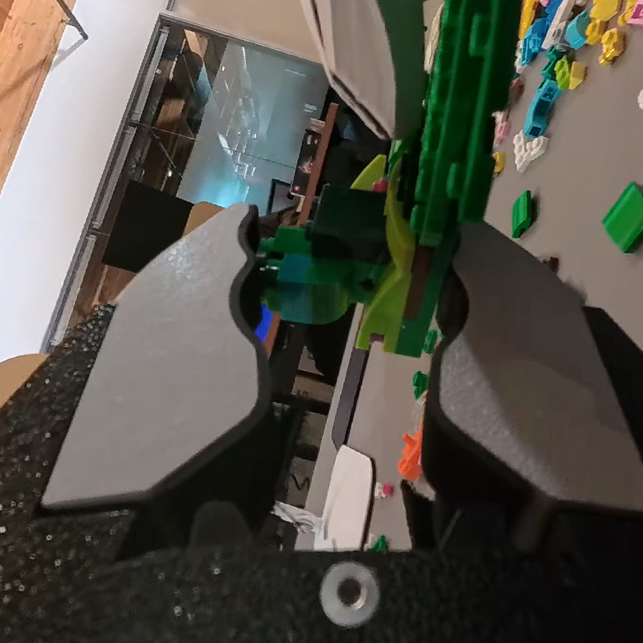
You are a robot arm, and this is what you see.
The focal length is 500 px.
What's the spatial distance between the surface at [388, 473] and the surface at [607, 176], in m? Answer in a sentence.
Going straight from the surface at [388, 473] to the surface at [607, 176] covers 0.243 meters.
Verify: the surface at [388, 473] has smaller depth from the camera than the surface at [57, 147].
Yes
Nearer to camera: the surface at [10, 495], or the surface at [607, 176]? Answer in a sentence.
Of the surface at [607, 176] and the surface at [10, 495], the one nearer the lens is the surface at [10, 495].
